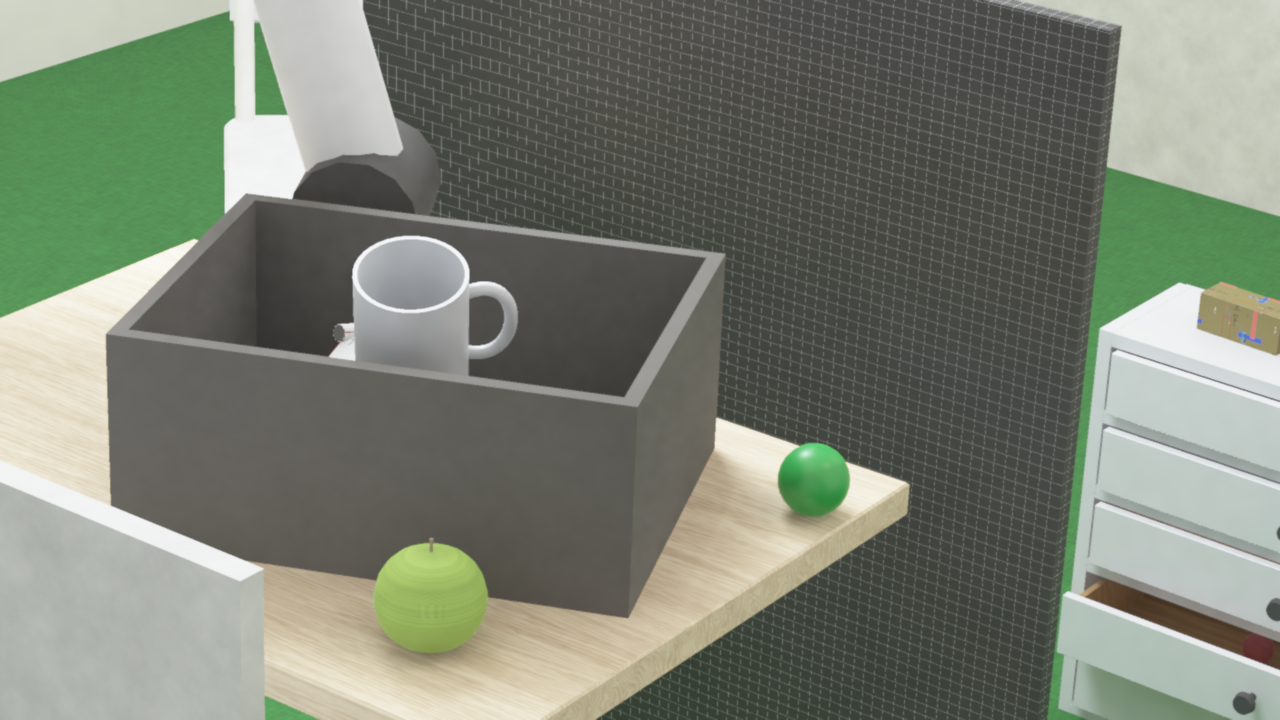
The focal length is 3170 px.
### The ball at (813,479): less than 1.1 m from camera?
nope

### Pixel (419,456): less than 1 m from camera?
nope

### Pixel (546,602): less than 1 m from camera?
nope

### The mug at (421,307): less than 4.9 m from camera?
yep

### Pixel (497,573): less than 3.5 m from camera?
yep

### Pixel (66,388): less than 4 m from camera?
yep

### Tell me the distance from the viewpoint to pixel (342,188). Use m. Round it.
2.6 m

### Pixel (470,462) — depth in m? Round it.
2.3 m

